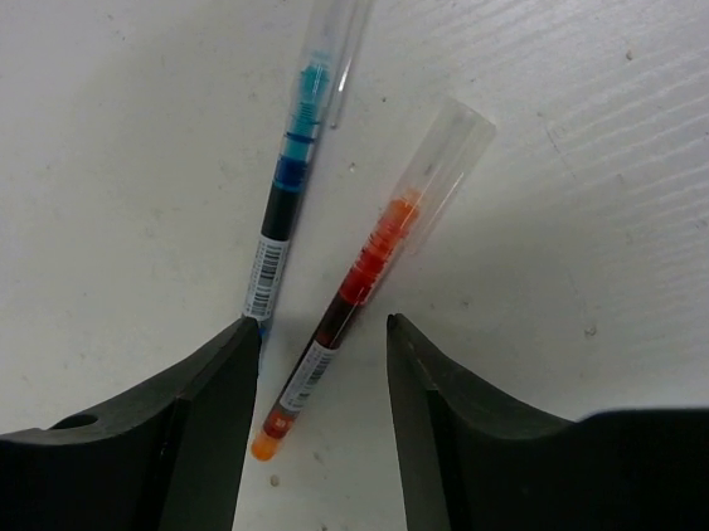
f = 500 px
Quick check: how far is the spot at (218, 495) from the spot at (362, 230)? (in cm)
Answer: 8.5 cm.
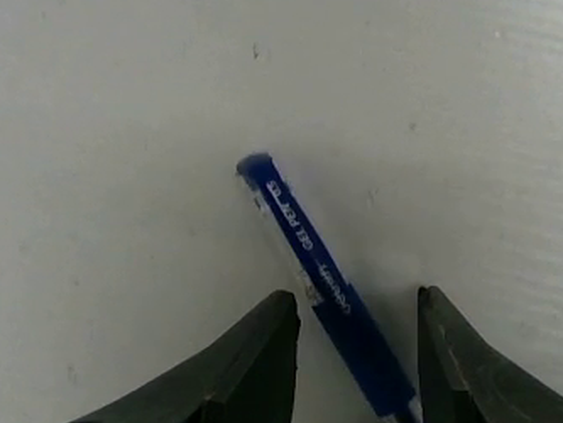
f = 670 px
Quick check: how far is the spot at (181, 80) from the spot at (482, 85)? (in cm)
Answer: 6.9 cm.
